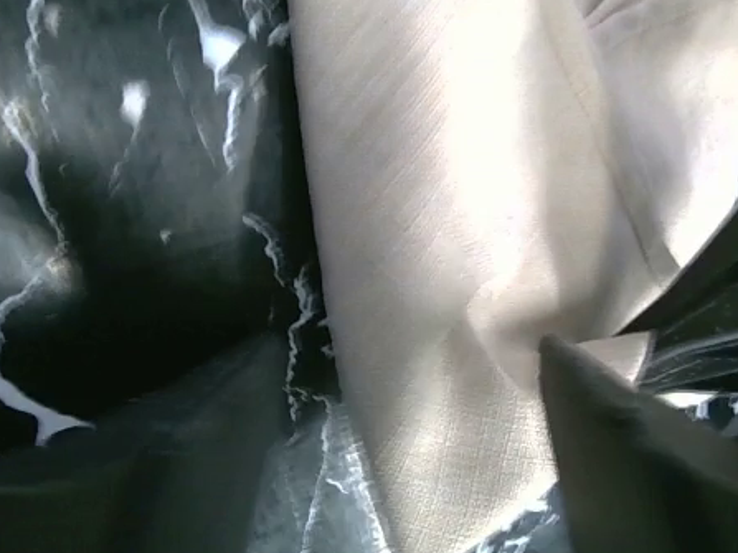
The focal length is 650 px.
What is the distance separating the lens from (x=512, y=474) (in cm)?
15.0

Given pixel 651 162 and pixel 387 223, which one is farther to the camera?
pixel 651 162

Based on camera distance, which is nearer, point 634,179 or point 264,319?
point 264,319

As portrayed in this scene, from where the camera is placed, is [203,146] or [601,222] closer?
[203,146]

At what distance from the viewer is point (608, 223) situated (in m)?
0.204

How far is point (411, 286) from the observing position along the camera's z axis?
154 millimetres

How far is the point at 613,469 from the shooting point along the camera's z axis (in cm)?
9.4

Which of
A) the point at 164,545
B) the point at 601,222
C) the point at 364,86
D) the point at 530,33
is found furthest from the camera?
the point at 601,222

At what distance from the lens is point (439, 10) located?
0.147m

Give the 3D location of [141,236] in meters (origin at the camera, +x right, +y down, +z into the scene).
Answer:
(-0.045, -0.008, 0.130)

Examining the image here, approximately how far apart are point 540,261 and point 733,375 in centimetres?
7.6

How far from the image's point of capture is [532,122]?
17.6 centimetres

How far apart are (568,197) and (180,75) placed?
4.64 inches

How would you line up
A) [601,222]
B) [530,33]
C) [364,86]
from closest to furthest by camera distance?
[364,86], [530,33], [601,222]

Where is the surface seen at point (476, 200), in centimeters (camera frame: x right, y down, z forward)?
(2.7, -1.9, 16.2)

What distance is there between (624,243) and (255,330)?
0.420ft

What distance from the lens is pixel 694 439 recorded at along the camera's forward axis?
0.085 meters

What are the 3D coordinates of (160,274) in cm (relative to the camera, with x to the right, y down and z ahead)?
(-4.2, 0.0, 13.5)

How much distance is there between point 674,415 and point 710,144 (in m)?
0.188

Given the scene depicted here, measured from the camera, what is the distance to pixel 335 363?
17.0 centimetres

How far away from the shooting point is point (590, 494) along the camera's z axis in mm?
107

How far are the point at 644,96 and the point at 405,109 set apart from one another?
0.111 meters
